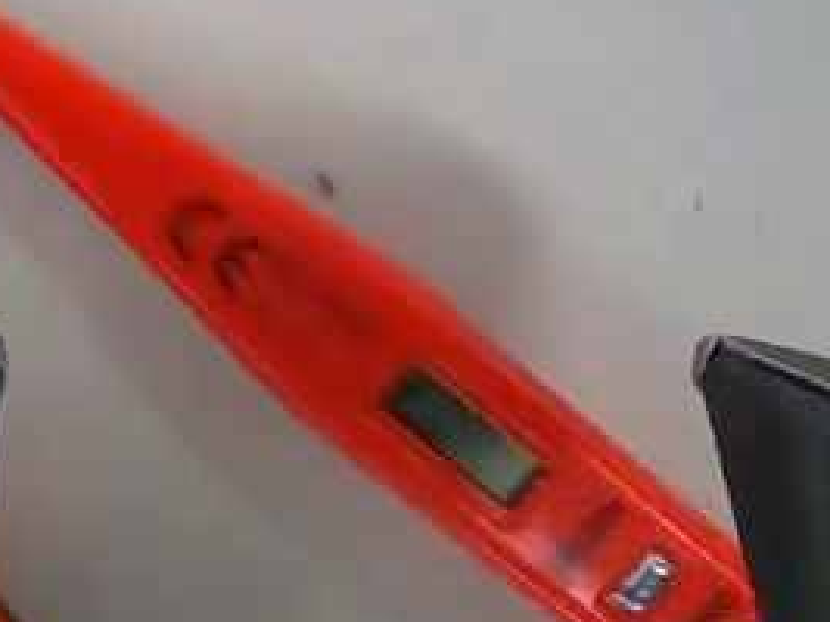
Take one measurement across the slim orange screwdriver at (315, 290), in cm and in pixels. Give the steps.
True span ≈ 1.5 cm
Opposite edges: (252, 370), (356, 239)
Span in the image = √((356 − 252)² + (370 − 239)²) = 167 px
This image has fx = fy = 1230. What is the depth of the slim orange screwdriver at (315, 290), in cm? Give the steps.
Distance from the camera = focal length × true span / span in the image = 1230 × 1.5 / 167 = 11.0 cm
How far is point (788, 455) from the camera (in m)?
0.090
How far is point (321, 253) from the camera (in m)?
0.108
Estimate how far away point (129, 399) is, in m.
0.116
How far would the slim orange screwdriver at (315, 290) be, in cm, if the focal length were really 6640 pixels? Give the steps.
Distance from the camera = focal length × true span / span in the image = 6640 × 1.5 / 167 = 59.6 cm
